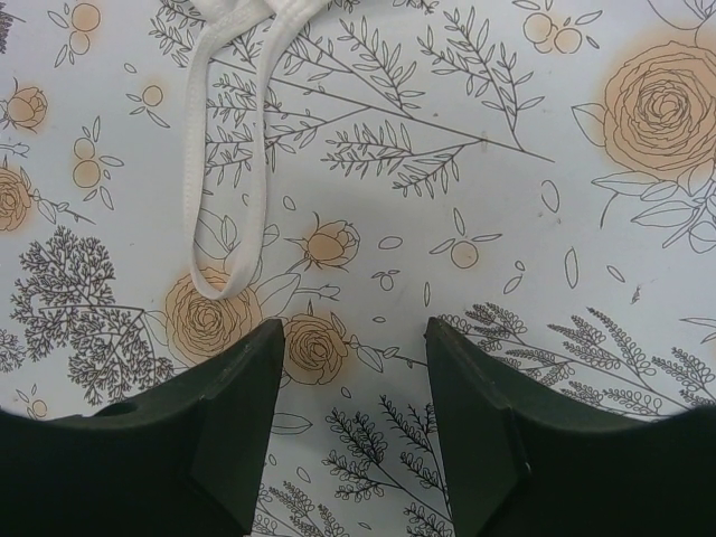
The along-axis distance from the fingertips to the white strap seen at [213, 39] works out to 8.3cm.
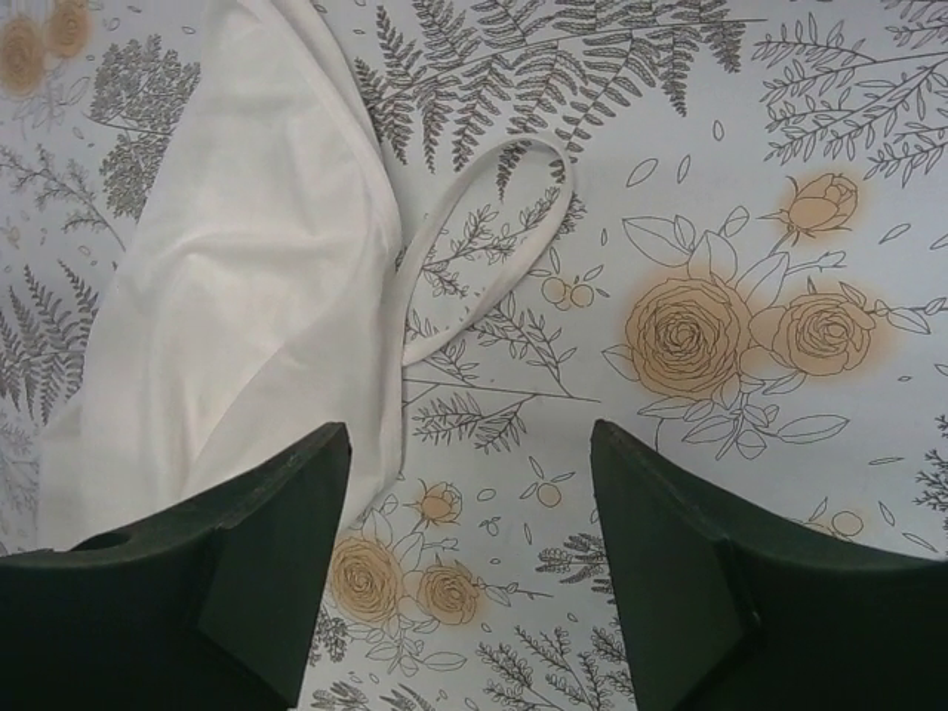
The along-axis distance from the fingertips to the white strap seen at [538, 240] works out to 9.0cm.
